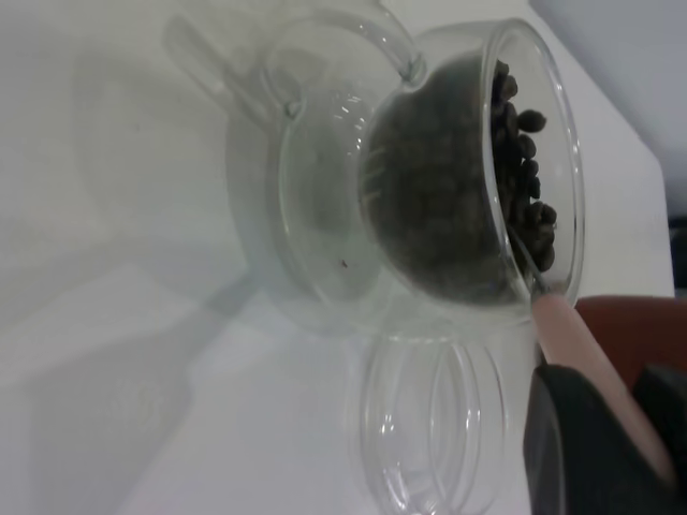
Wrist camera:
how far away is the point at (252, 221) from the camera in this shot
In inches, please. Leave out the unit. 8.3
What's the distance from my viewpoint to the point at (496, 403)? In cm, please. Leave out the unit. 35.0
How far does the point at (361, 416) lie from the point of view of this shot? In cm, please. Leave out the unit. 24.8
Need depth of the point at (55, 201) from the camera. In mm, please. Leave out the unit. 156
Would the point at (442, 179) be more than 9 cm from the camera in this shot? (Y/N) Y.
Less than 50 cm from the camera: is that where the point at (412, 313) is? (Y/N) Y.
